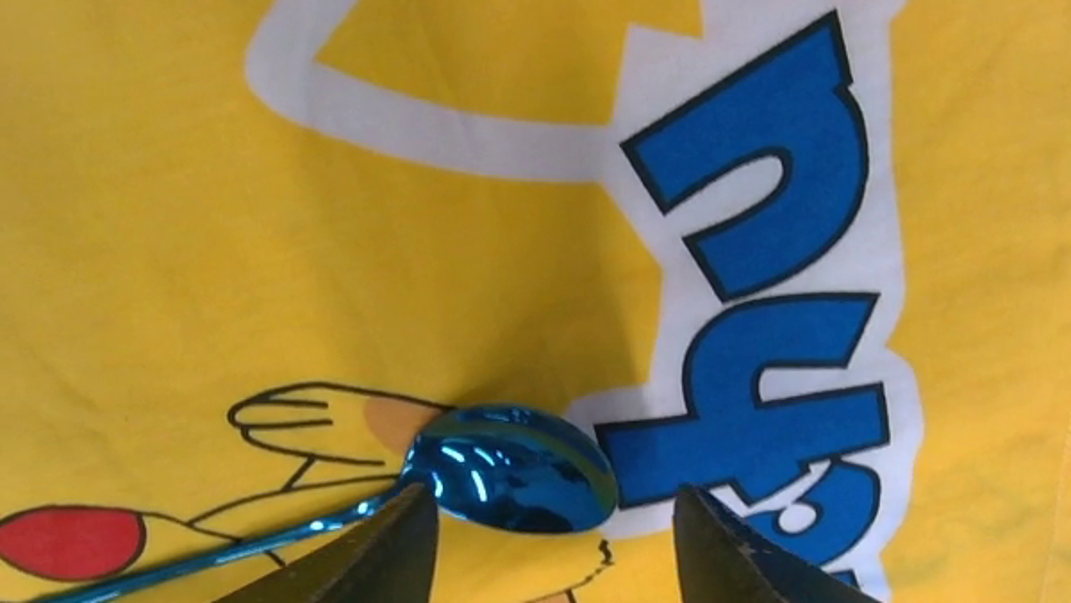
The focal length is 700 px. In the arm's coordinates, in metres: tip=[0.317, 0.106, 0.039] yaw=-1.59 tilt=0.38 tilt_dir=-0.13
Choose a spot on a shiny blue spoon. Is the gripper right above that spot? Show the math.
Shiny blue spoon: at (513, 468)
Spot straight below the gripper: (553, 491)
Error right in the image: about -0.008 m
Error up in the image: about 0.005 m
Image right, in the arm's axes = (cos(yaw), sin(yaw)) = (cos(-1.59), sin(-1.59)) = (-0.019, -1.000)
Image up, in the arm's axes = (-sin(yaw), cos(yaw)) = (1.000, -0.019)
Move = error right * image right + error up * image up = -0.008 * (-0.019, -1.000) + 0.005 * (1.000, -0.019) = (0.005, 0.008) m
Goal = tip + move = (0.317, 0.106) + (0.005, 0.008) = (0.322, 0.114) m
Length of the move = sqrt(0.005^2 + 0.008^2) = 0.009 m
Lined up (within 0.02 m)? 0.009 < 0.02, so yes
